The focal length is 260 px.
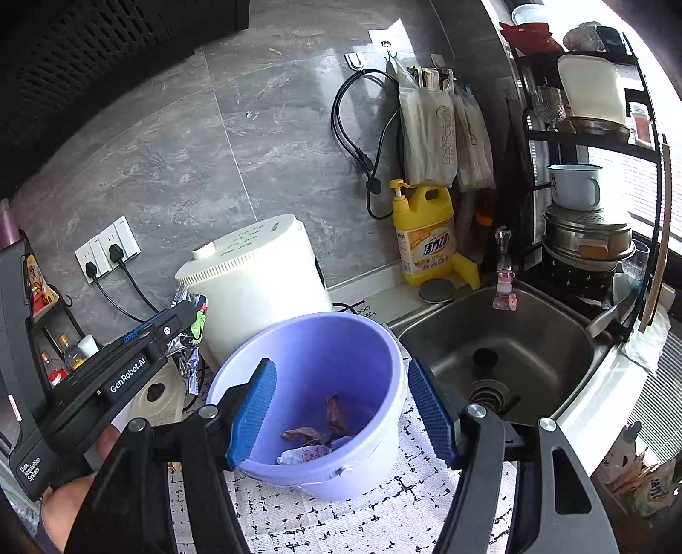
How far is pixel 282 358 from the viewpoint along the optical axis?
1.026ft

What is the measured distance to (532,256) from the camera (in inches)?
18.85

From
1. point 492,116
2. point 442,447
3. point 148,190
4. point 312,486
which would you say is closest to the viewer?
point 442,447

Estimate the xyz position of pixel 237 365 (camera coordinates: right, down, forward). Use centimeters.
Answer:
(-11.7, 8.3, 27.3)

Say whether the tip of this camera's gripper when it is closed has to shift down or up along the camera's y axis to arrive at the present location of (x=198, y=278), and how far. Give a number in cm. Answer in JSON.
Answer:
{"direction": "up", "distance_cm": 5.4}

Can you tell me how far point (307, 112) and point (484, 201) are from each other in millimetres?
458

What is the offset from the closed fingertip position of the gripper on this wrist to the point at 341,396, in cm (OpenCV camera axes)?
(0.0, 10.8, 21.4)

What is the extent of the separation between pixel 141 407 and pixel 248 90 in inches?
27.61

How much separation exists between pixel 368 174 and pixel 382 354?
0.384 m

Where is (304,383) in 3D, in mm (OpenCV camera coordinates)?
(-48, 122, 334)

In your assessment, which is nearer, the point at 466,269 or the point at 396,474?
the point at 396,474

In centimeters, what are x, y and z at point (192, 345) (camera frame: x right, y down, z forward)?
(-11.2, 4.0, 17.2)

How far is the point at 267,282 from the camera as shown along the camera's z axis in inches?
11.75

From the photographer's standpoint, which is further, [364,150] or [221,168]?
[364,150]

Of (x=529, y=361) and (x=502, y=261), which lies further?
(x=529, y=361)

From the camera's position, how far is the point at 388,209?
0.545 metres

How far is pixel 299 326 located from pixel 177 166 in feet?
1.298

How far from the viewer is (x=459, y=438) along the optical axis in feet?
0.228

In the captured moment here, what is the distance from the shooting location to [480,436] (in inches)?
2.50

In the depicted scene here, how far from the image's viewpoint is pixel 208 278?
28.0 centimetres

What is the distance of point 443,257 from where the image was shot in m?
0.559

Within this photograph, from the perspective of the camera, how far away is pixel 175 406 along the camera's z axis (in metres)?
0.406

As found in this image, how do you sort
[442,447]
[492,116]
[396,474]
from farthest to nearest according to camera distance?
[492,116], [396,474], [442,447]

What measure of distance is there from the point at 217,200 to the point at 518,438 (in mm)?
537

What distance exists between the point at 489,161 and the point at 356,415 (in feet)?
1.893

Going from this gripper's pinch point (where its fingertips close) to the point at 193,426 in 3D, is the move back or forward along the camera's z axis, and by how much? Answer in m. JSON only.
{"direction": "back", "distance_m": 0.060}

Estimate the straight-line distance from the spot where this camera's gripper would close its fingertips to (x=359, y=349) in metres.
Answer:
0.162
